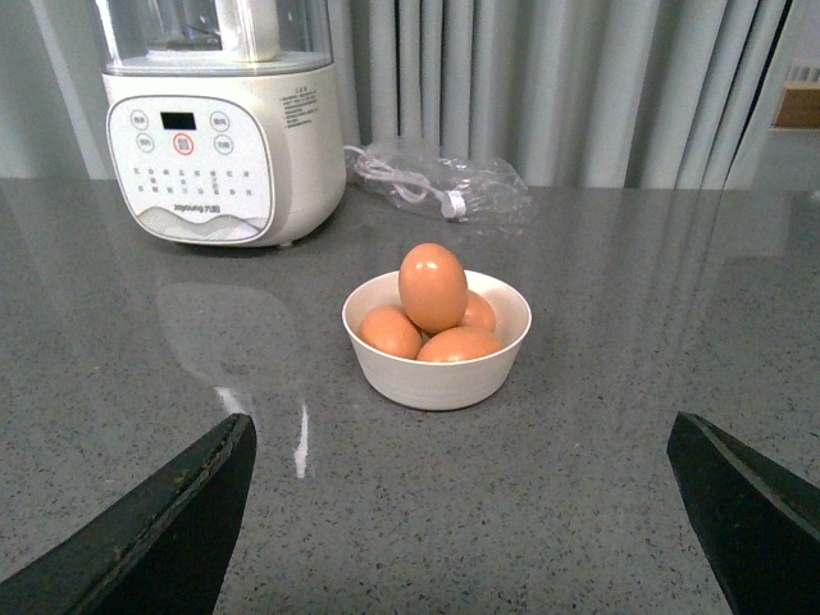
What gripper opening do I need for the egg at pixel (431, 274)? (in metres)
roughly 0.041 m
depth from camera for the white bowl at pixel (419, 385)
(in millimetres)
I'd estimate 290 mm.
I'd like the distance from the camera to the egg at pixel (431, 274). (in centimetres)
The egg at pixel (431, 274) sits about 30.2 cm away.
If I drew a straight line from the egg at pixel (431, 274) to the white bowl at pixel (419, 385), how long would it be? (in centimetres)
roughly 6.5 cm
